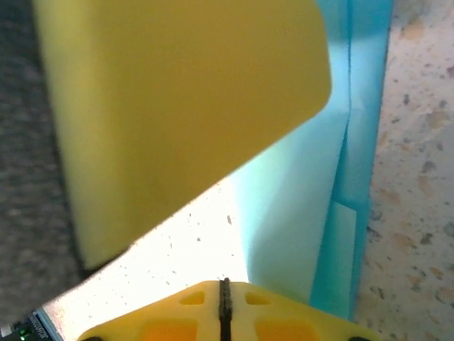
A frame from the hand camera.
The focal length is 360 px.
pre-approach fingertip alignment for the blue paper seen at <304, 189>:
1.8 cm right; 3.0 cm up.
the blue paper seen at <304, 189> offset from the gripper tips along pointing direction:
0.5 cm.
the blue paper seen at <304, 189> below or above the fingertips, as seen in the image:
Above.
